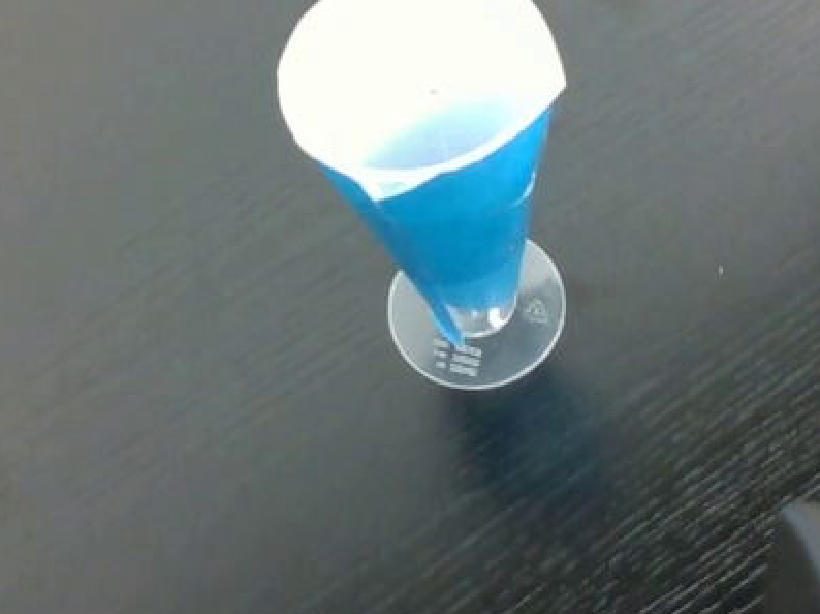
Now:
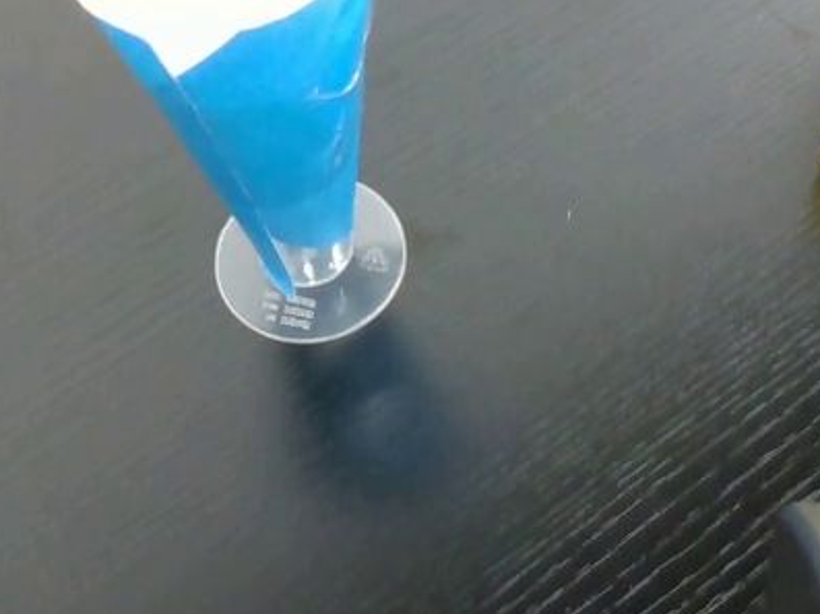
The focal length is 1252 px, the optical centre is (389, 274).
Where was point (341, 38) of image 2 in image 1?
[521, 168]
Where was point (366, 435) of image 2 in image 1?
[530, 478]
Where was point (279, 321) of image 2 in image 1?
[448, 368]
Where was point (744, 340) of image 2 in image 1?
out of view
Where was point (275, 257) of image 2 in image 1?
[447, 315]
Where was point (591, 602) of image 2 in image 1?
out of view
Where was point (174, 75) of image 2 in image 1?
[375, 199]
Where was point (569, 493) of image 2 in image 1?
[718, 541]
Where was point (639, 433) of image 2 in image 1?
[785, 486]
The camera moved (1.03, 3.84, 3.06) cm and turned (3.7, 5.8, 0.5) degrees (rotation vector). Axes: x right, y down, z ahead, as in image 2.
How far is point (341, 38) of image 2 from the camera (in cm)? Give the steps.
Match in image 1: (521, 168)
Lens distortion: small
Without the rotation = (521, 168) rotated by (-3.7, -5.8, -0.5) degrees = (393, 249)
Parallax in y = 249 - 38 = 211 px
Pixels from centre = 249 - 274 = -25 px
Depth = (focal length * move down - pixels from centre * move ahead) / parallax = (1252 * 3.84 - (-25) * 3.06) / 211 = (4807.68 - (-76.5)) / 211 = 4884.18 / 211 = 23.1 cm
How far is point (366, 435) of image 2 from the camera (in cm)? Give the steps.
Match in image 1: (530, 478)
Lens distortion: small
Without the rotation = (530, 478) rotated by (-3.7, -5.8, -0.5) degrees = (406, 560)
Parallax in y = 560 - 435 = 125 px
Pixels from centre = 560 - 274 = 286 px
Depth = (focal length * move down - pixels from centre * move ahead) / parallax = (1252 * 3.84 - 286 * 3.06) / 125 = (4807.68 - 875.16) / 125 = 3932.52 / 125 = 31.5 cm
